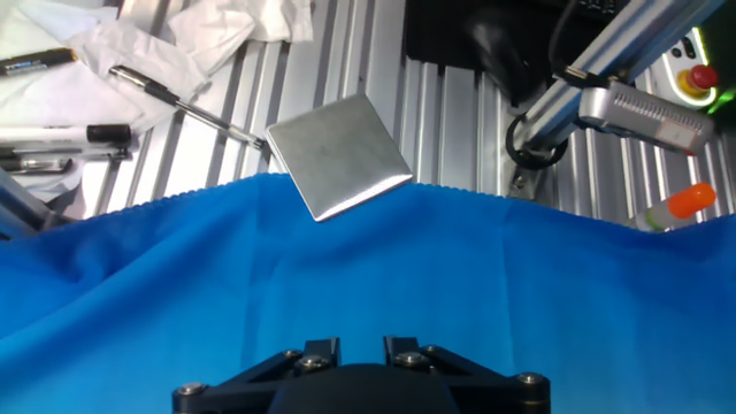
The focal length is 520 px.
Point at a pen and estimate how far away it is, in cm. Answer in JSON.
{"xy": [123, 73], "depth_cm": 45.7}
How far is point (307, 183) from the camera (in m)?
0.447
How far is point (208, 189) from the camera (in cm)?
43.5
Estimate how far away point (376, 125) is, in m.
0.480
